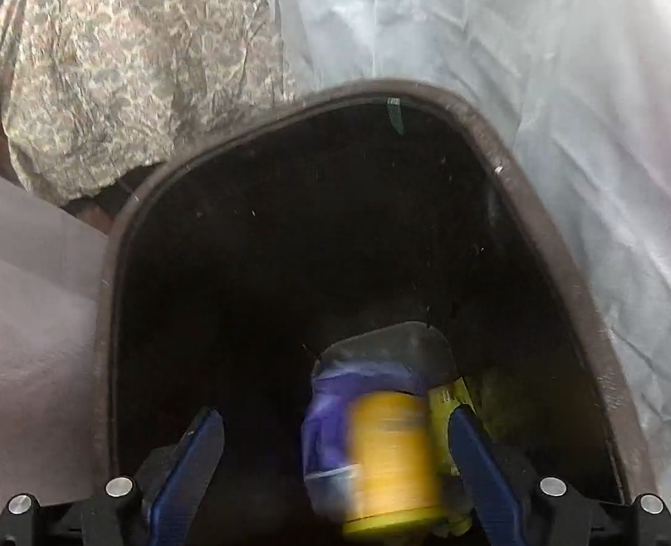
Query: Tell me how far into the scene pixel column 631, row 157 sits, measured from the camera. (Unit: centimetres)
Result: About 9.5 centimetres.
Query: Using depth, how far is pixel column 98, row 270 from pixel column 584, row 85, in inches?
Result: About 13.0 inches.
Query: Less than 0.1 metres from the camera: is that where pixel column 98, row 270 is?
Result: No.
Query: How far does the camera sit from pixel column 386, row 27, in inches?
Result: About 9.5 inches.
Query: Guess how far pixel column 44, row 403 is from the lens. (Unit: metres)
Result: About 0.144 metres.
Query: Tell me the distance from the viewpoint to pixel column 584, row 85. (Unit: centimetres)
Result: About 10.4 centimetres.
